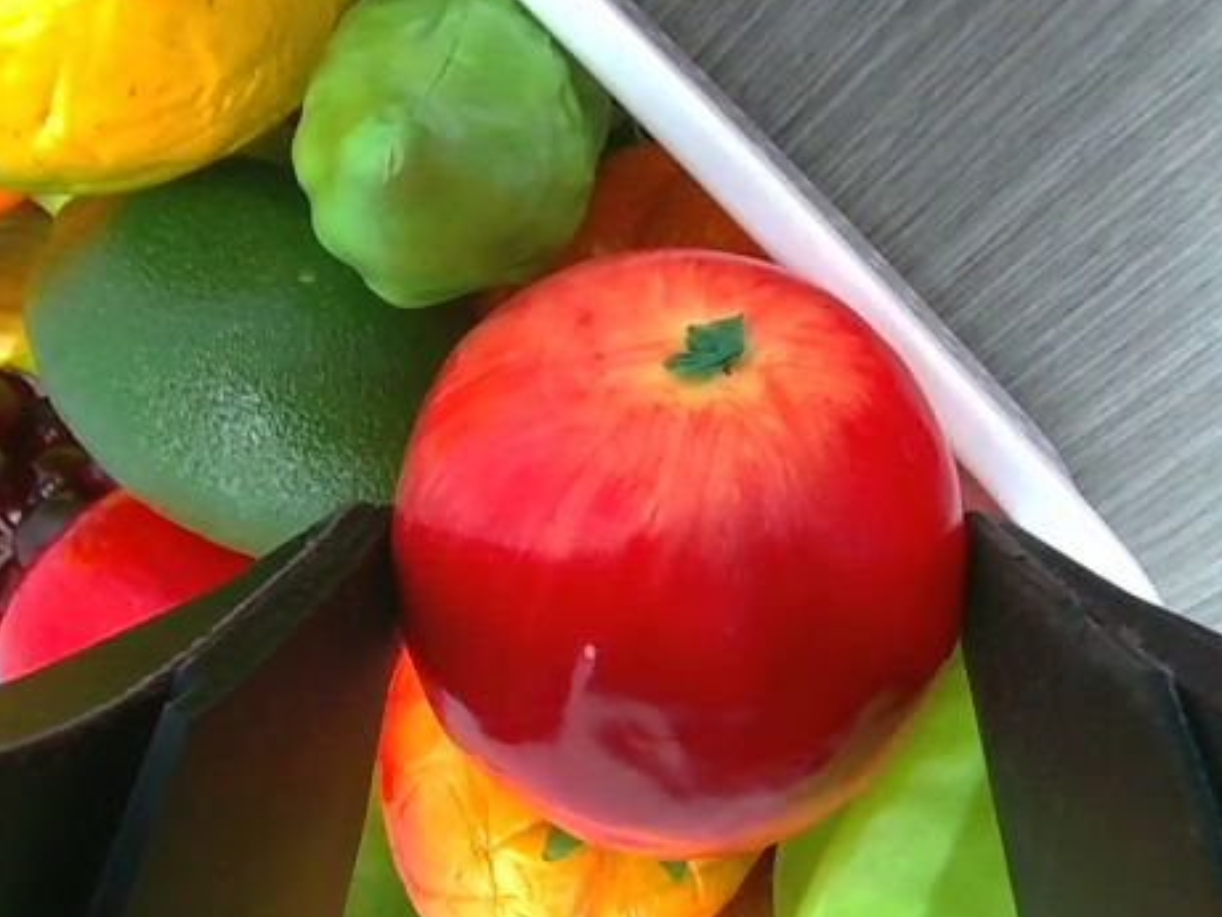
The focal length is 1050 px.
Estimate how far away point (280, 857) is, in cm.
9.6
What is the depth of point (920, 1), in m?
0.219
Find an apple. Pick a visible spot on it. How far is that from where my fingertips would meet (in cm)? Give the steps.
Where the fingertips would meet: pixel (680, 527), depth ~ 14.9 cm
Apple: pixel (681, 546), depth ~ 11.0 cm
Ahead = object depth - fingertip depth = 11.0 - 14.9 = -3.9 cm
Right of the fingertips ~ 0.1 cm
Down from the fingertips ~ -0.3 cm
Straight-line distance = sqrt(ahead**2 + right**2 + down**2) = sqrt((-3.9)**2 + 0.1**2 + (-0.3)**2) = 3.9 cm
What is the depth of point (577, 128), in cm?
15.9
